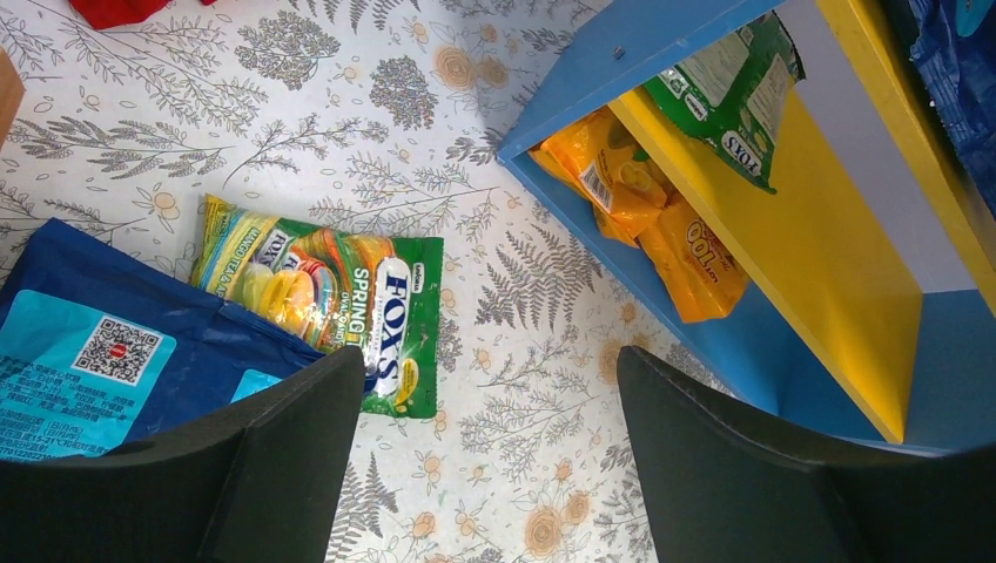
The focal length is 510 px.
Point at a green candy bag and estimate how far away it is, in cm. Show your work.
Location: (343, 287)
Edge pixels: (196, 286), (438, 331)
Size in pixels = √((438 - 196)² + (331 - 286)²) = 246 px
Actual size ≈ 16.0 cm
Distance = focal length × actual size / size in pixels = 510 × 16.0 / 246 = 33.2 cm
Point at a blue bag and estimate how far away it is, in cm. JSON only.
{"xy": [133, 352], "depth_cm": 25.5}
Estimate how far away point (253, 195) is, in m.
0.338
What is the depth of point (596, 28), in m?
0.471
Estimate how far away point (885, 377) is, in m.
0.519
